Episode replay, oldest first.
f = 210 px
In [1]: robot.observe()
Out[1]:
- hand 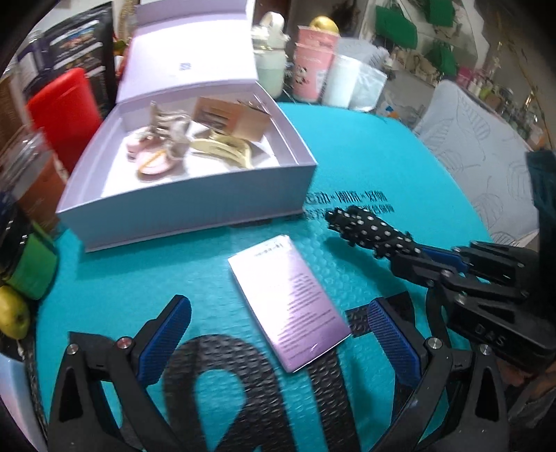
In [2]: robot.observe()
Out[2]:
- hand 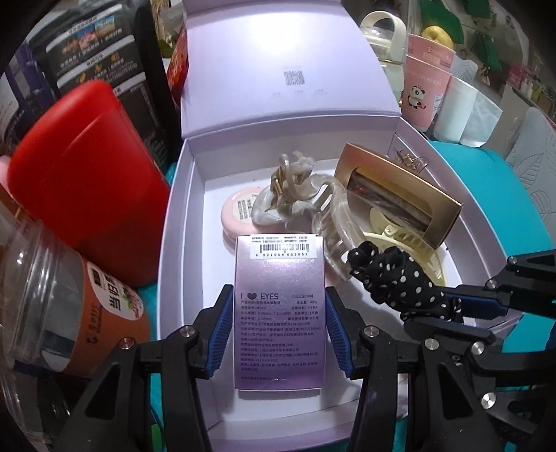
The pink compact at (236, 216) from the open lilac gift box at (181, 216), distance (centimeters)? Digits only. 4.1
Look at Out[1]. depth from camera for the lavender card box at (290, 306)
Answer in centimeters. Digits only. 13.4
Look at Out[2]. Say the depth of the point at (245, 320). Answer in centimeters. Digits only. 10.2
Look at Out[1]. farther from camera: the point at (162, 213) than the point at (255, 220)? No
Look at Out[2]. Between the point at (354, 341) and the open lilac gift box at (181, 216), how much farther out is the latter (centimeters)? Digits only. 6.5
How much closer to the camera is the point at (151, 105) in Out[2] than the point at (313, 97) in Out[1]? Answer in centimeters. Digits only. 22.9
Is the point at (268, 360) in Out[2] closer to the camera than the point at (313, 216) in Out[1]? Yes
